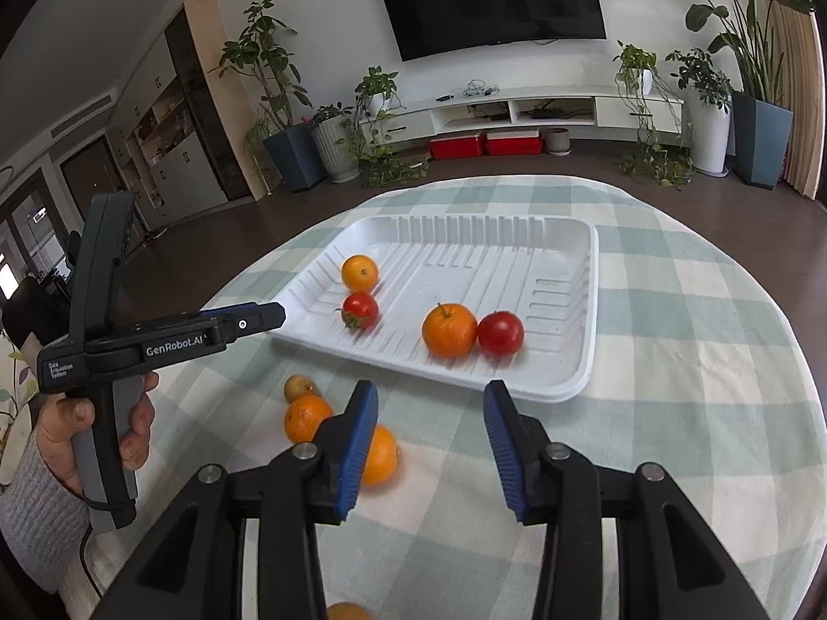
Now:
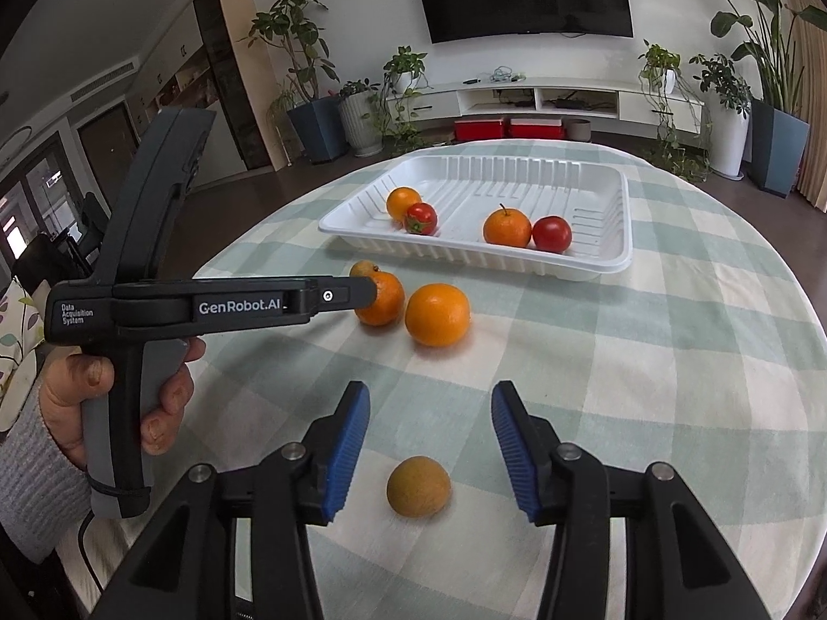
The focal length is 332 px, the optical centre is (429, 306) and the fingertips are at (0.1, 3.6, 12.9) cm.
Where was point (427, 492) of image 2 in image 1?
out of view
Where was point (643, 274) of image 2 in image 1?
[609, 375]
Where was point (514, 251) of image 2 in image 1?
[453, 365]
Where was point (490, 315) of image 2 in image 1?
[423, 446]
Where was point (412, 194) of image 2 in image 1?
[365, 261]
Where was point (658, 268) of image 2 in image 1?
[628, 362]
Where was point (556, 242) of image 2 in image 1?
[504, 345]
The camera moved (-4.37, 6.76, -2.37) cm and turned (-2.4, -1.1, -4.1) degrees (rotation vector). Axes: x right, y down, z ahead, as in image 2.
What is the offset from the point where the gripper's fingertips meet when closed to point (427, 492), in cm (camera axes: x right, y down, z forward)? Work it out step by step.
Same point in image 1: out of view, so can't triangulate
Depth by eye ≈ 12.1 cm
Right of the camera ≈ -0.1 cm
Down from the camera ≈ 7.7 cm
Offset = (right, down, depth) - fingertips = (-0.1, 7.7, 12.1) - (0.1, 3.6, 12.9) = (-0.2, 4.1, -0.8) cm
Would the fingertips close on that exact spot? no
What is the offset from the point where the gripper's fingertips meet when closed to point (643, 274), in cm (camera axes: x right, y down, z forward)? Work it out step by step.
Same point in image 1: (609, 375)
Lens distortion: too large to triangulate
Depth by eye ≈ 20.8 cm
Right of the camera ≈ 15.8 cm
Down from the camera ≈ -2.3 cm
Offset = (right, down, depth) - fingertips = (15.8, -2.3, 20.8) - (0.1, 3.6, 12.9) = (15.7, -5.9, 7.9) cm
Would the fingertips close on that exact spot? no
